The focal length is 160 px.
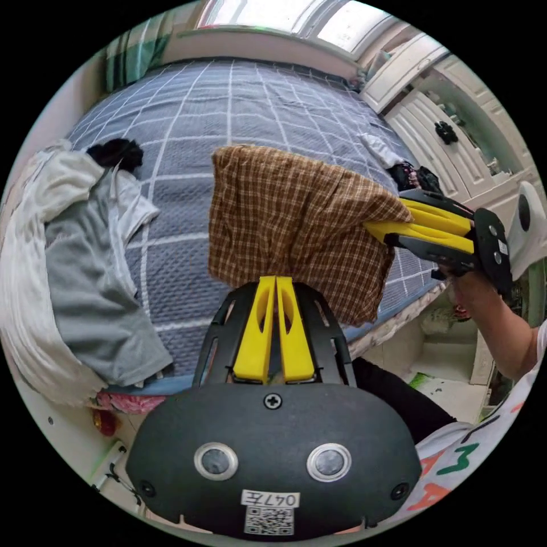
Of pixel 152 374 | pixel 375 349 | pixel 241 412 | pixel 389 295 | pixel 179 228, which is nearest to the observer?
pixel 241 412

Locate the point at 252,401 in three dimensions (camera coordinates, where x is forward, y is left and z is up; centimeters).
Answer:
(4.6, 0.8, -4.3)

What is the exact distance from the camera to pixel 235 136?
352mm

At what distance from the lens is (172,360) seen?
0.746 ft

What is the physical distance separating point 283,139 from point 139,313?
0.615m

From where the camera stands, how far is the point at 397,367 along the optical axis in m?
1.057

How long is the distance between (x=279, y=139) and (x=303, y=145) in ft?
0.296

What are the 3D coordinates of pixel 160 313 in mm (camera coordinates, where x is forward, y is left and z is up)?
(241, 205, -63)

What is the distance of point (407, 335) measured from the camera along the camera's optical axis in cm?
113.1

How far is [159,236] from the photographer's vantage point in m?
0.258

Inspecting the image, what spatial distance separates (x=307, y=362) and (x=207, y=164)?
0.440 meters

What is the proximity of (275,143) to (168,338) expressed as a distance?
58.3cm

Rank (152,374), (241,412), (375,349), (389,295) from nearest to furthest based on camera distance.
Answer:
1. (241,412)
2. (152,374)
3. (389,295)
4. (375,349)

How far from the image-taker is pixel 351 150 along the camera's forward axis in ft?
1.678

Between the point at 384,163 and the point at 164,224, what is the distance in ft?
3.132

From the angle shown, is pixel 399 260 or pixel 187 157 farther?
pixel 399 260

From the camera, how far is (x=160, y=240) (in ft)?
0.846

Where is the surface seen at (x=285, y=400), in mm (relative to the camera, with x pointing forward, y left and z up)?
(46, -4, -43)

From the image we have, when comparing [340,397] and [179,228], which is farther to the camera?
[179,228]

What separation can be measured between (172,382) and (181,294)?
166mm

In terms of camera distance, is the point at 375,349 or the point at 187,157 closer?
the point at 187,157

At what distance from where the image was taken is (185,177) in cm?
28.9

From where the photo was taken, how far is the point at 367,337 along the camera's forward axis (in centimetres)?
39.1
